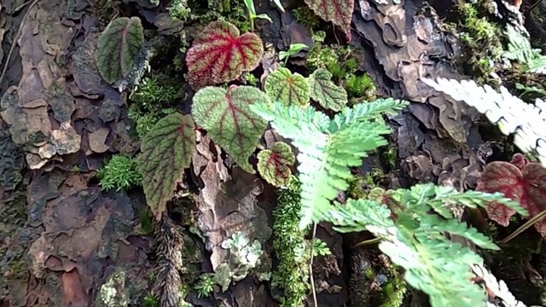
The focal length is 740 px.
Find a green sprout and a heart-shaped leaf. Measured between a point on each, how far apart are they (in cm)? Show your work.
Green sprout: at (119, 173), depth ≈ 45.5 cm
Heart-shaped leaf: at (165, 159), depth ≈ 43.2 cm
Difference across the image ≈ 3.3 cm
Depth difference = 45.5 - 43.2 = 2.3 cm
Straight-line distance = √(difference across the image² + depth difference²) = √(3.3² + 2.3²) = 4.0 cm
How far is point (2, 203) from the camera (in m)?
0.469
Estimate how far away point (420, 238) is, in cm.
38.1
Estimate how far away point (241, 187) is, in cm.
45.6
